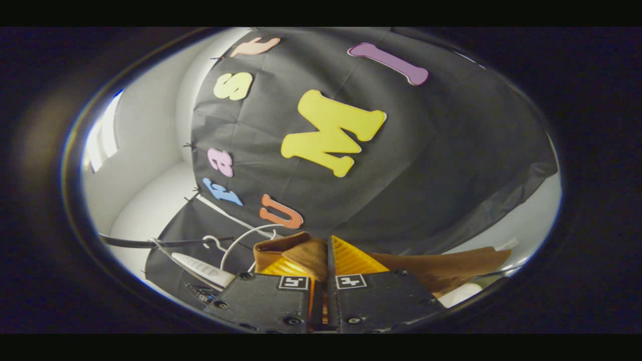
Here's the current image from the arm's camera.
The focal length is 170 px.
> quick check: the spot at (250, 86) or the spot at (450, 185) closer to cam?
the spot at (250, 86)
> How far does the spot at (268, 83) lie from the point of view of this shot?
around 477 mm
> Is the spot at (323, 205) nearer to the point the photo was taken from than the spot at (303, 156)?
no
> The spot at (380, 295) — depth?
around 61 mm
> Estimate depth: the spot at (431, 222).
around 797 mm
